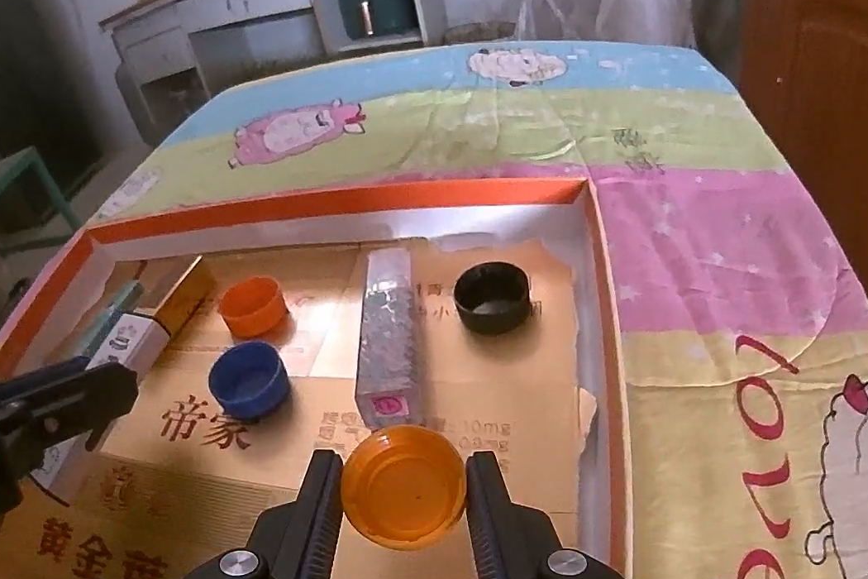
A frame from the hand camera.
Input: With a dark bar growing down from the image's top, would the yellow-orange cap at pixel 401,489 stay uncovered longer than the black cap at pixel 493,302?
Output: yes
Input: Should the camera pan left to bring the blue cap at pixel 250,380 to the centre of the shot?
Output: yes
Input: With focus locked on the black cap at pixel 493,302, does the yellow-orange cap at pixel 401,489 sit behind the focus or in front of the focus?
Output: in front of the focus
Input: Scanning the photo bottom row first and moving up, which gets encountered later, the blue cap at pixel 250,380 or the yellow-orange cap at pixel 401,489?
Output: the blue cap
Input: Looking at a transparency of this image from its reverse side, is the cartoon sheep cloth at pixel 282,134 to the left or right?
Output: right
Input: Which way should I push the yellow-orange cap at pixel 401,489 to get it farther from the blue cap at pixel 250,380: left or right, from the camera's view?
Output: right
